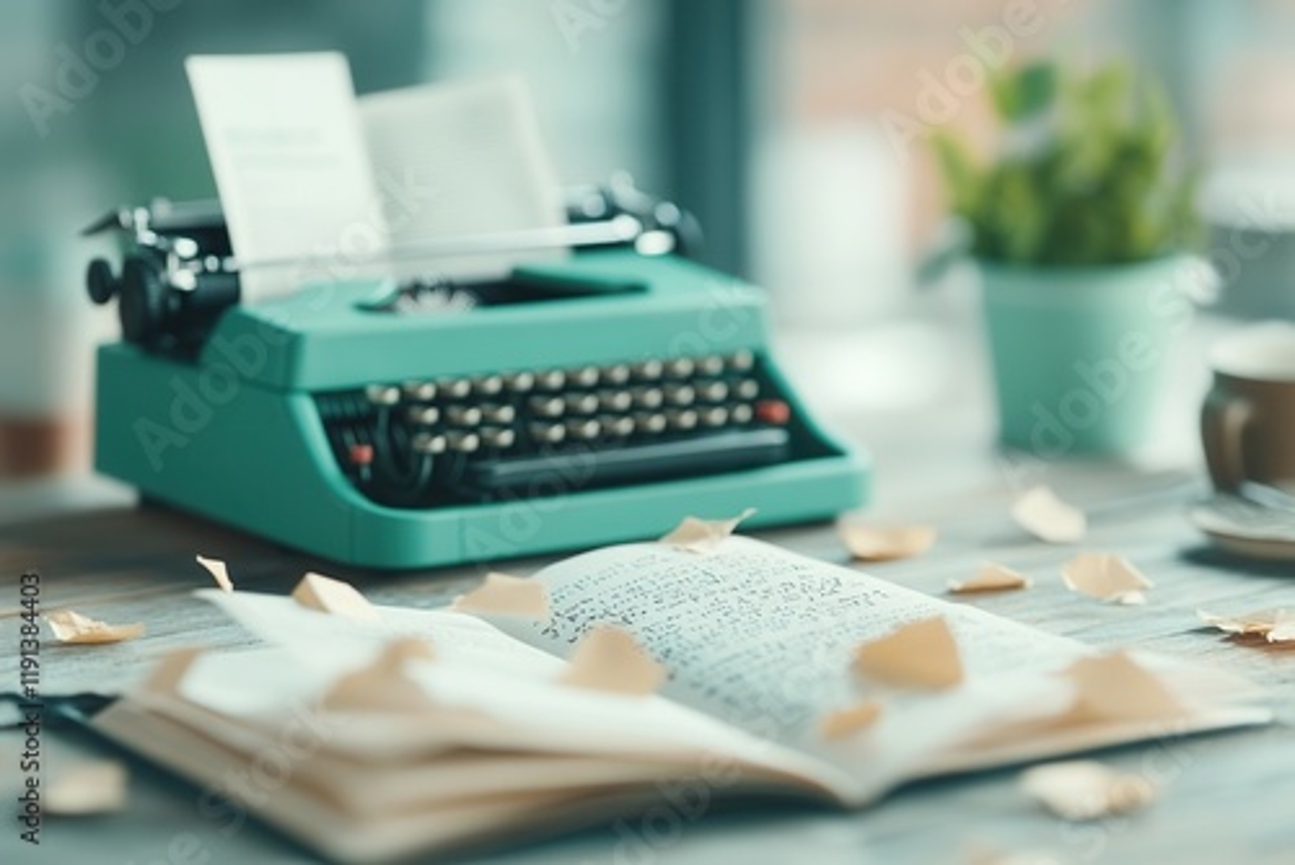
Input: distance from camera to the potted plant at 1078,249?
Output: roughly 1.75m
Input: distance from camera to the paper in typewriter at 288,167?
Output: roughly 1.57m
Input: distance from camera to the beige paper scrap at 1086,788?
Output: roughly 1.19m
Input: distance from camera to the teal typewriter at 454,397?
Output: roughly 1.54m
Input: distance from camera to the typewriter keyboard at 555,431?
Output: roughly 1.55m
Input: distance from camera to the cup handle at 1226,438?
Output: roughly 1.60m
Input: how long is the teal typewriter at 454,397
Output: roughly 0.34m
Input: What is the real-world size of the potted plant at 1078,249 at its longest?
Output: roughly 0.19m
